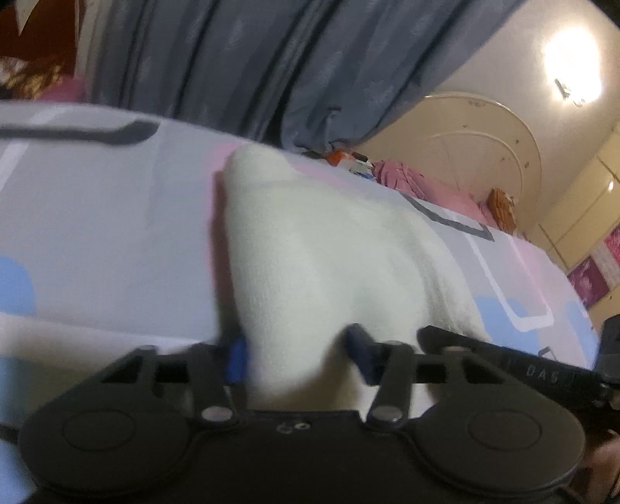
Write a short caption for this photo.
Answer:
Gripper over cloth on a bed
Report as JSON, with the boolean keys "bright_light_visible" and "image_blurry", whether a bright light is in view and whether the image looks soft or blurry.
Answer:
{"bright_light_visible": true, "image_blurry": true}
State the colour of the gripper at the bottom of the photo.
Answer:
The gripper is black.
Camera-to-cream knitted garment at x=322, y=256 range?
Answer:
16.8 centimeters
